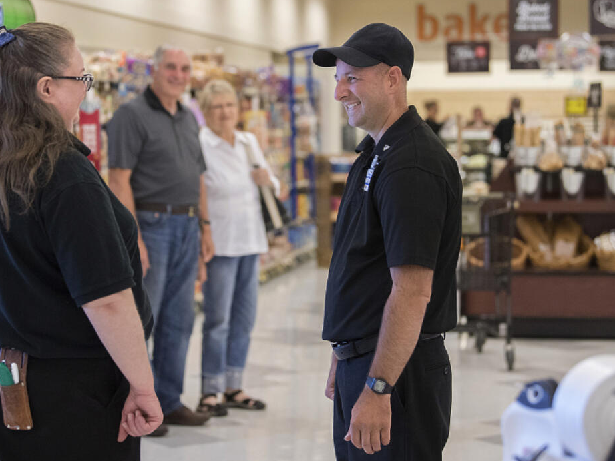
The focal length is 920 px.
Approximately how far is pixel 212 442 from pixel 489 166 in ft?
27.4

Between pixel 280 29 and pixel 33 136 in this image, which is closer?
pixel 33 136

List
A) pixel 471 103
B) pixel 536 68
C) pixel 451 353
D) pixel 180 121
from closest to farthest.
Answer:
1. pixel 180 121
2. pixel 451 353
3. pixel 536 68
4. pixel 471 103

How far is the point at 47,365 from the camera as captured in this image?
195cm

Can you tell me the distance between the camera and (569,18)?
16455 mm

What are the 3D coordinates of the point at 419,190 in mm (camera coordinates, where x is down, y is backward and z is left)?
(-89, -2044, -250)

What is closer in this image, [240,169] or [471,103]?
[240,169]

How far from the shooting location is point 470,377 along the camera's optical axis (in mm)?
5820

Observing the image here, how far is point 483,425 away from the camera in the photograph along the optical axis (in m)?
4.78

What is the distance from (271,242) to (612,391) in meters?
8.87

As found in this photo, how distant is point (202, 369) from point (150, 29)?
5.33 metres

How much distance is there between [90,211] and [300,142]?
9.95m

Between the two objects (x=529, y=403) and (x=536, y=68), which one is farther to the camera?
(x=536, y=68)

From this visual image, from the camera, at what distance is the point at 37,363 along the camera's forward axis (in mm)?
1941

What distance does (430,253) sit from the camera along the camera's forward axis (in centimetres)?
203

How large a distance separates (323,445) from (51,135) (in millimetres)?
2905

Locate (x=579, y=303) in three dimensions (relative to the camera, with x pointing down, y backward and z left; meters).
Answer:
(0.54, -6.86, -2.03)

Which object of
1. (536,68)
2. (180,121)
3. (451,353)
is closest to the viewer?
(180,121)

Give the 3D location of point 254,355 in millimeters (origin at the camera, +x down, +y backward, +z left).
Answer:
(883, -6460, 376)

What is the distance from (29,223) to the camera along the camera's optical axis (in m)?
1.90

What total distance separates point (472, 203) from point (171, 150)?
2.32 m

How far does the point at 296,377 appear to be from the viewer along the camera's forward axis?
586cm

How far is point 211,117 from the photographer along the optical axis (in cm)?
491
